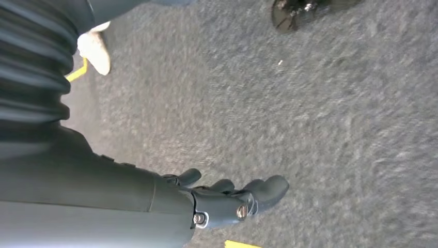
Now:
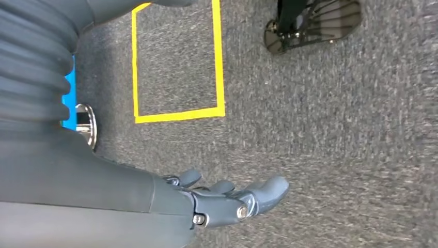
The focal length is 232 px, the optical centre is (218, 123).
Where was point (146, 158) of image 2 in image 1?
[156, 161]
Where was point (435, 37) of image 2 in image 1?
out of view
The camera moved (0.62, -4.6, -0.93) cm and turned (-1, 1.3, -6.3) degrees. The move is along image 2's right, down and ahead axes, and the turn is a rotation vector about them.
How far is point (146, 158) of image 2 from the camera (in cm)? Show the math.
Match in image 1: (156, 161)
Lens distortion: small
Without the rotation = (156, 161) rotated by (1, -1.3, 6.3) degrees = (147, 150)
Disparity in y = 150 - 158 = -8 px, too small to triangulate
Estimated depth ≈ 128.1 cm
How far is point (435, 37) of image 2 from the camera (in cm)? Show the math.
Match in image 1: out of view, so can't triangulate
Estimated depth ≈ 54.1 cm
